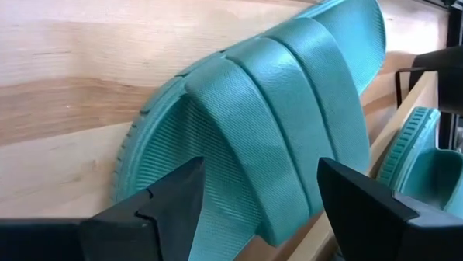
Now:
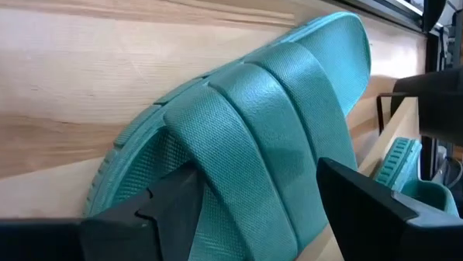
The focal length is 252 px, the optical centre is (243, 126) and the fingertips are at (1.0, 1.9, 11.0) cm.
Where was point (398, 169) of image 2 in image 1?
[416, 134]
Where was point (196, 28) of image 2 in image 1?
[229, 3]
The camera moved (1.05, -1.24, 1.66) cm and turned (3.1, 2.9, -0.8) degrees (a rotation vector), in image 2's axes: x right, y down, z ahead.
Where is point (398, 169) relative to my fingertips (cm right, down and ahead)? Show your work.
In image 1: (416, 134)
Lens distortion: small
Without the rotation = (416, 134) rotated by (-3.1, -2.9, 0.8) degrees = (398, 149)
Shift in y = 149 - 169 = -20 px
Pixels from centre = 149 - 126 = 23 px
Depth = (focal length × move down - pixels from centre × move ahead) / shift = (252 × (-1.24) - 23 × 1.66) / (-20) = (-312.48 - 38.18) / (-20) = -350.66 / (-20) = 17.5 cm
Right of the camera = (x - centre x) × depth / focal length = (398 - 243) × 17.5 / 252 = 10.8 cm
Down from the camera = (y - centre y) × depth / focal length = (169 - 126) × 17.5 / 252 = 3.0 cm
From the fingertips = (right, down, depth) - fingertips = (10.8, 3.0, 17.5) - (1.0, 1.9, 11.0) = (9.8, 1.1, 6.5) cm
Would the fingertips close on that exact spot? no
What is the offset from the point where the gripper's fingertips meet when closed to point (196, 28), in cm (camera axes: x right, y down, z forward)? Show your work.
In image 1: (229, 3)
Lens distortion: small
Without the rotation = (229, 3) rotated by (-3.1, -2.9, 0.8) degrees = (218, 19)
Shift in x = 218 - 196 = 22 px
Pixels from centre = 218 - 243 = -25 px
Depth = (focal length × move right - pixels from centre × move ahead) / shift = (252 × 1.05 - (-25) × 1.66) / 22 = (264.6 - (-41.5)) / 22 = 306.1 / 22 = 13.9 cm
Right of the camera = (x - centre x) × depth / focal length = (196 - 243) × 13.9 / 252 = -2.6 cm
Down from the camera = (y - centre y) × depth / focal length = (28 - 126) × 13.9 / 252 = -5.4 cm
From the fingertips = (right, down, depth) - fingertips = (-2.6, -5.4, 13.9) - (1.0, 1.9, 11.0) = (-3.6, -7.3, 2.9) cm
Would the fingertips close on that exact spot? no
